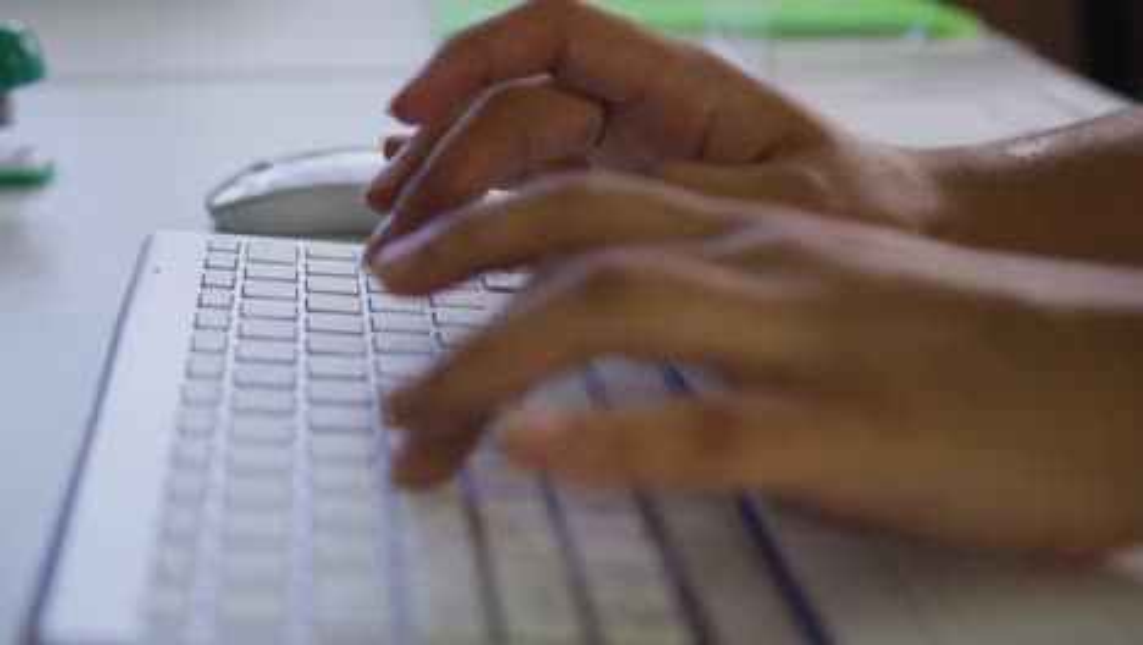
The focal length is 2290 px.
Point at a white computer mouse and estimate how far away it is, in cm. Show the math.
Location: (299, 196)
Edges: (208, 208), (379, 169)
Size in the image = √((379 − 208)² + (208 − 169)²) = 175 px
Actual size ≈ 8.5 cm
Depth = focal length × actual size ÷ size in the image = 2290 × 8.5 ÷ 175 = 111.2 cm
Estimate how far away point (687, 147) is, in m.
1.014
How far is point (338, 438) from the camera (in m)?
0.797
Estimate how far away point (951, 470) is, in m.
0.726
